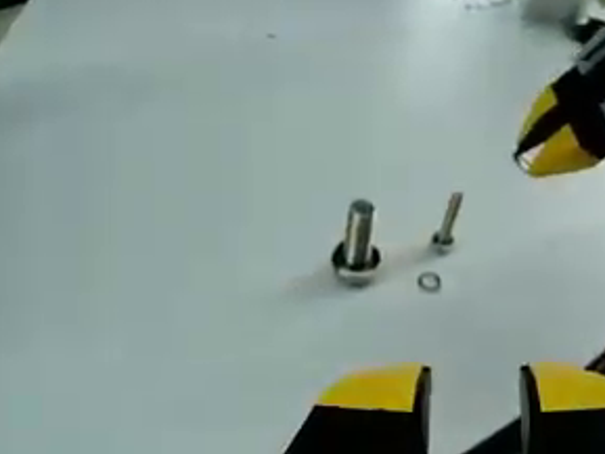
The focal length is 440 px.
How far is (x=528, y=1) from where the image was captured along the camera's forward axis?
866 mm

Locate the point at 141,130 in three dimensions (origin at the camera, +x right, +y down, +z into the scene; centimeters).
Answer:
(-18.5, -9.5, 46.4)

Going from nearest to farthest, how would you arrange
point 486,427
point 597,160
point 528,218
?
1. point 597,160
2. point 486,427
3. point 528,218

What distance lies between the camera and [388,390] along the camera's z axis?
0.096m

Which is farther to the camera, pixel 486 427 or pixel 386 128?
pixel 386 128

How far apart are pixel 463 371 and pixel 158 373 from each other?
0.688ft

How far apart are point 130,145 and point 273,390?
29.6 cm

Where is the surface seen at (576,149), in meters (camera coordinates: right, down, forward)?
(0.157, -0.044, 0.218)

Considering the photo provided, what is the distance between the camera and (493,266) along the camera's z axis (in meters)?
0.346

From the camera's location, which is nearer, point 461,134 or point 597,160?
point 597,160

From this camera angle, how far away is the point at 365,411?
0.089 meters

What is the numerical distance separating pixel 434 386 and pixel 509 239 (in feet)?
0.549

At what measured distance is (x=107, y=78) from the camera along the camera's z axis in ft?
1.781

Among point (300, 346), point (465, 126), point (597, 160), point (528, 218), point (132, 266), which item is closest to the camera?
point (597, 160)

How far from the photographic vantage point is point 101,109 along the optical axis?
0.491m

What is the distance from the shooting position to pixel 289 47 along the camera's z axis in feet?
2.030

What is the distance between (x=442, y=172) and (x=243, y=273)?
227 mm

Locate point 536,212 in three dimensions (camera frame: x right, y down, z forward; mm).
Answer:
(228, -12, 391)

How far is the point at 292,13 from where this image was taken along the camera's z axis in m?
0.717

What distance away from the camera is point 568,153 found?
0.732 ft

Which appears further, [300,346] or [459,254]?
[459,254]

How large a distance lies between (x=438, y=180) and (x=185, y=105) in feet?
0.991

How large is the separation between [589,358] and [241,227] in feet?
0.976
